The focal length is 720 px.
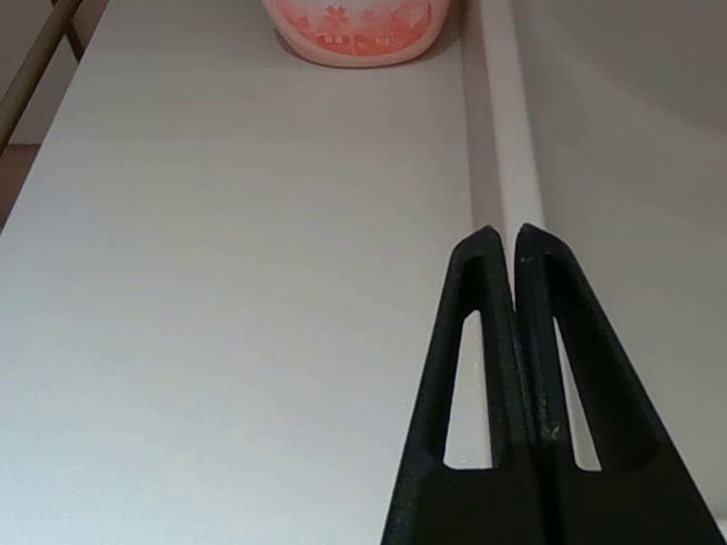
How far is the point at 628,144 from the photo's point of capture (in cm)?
46.1

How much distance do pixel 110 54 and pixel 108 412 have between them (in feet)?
0.821

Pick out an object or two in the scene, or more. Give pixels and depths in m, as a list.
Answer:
- counter (178,317): 0.353 m

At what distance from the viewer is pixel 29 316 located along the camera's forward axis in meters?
0.358

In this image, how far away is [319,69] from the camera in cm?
45.6

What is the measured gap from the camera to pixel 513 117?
32.4 centimetres

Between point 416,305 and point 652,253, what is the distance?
16.0 centimetres

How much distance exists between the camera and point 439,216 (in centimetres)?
38.0

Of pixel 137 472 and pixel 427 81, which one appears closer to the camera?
pixel 137 472

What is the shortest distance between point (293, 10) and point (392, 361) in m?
0.221

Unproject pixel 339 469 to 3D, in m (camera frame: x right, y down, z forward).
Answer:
(-0.009, 0.082, 0.299)

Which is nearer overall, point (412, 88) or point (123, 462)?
point (123, 462)

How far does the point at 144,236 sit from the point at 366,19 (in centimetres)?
17.8

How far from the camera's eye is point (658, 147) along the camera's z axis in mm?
466

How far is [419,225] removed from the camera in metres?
0.378

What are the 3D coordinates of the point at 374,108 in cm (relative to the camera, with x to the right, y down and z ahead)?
(0.8, -9.9, 43.4)

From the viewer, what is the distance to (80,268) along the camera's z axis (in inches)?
14.69

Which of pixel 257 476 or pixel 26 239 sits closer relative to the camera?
pixel 257 476
